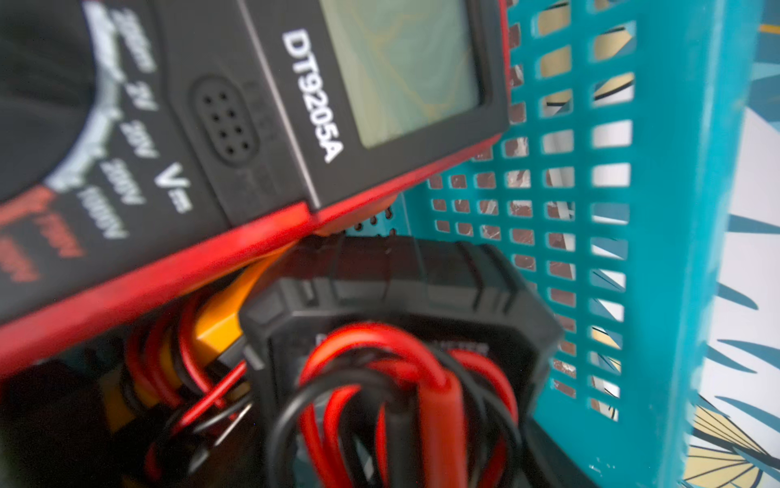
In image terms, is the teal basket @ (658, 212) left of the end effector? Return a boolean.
false

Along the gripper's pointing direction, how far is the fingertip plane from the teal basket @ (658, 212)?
0.7 centimetres

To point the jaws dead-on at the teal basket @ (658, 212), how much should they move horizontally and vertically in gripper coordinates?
right: 7.3 centimetres, then up: 6.1 centimetres

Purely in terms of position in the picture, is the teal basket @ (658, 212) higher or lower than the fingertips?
higher

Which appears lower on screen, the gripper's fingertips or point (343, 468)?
point (343, 468)

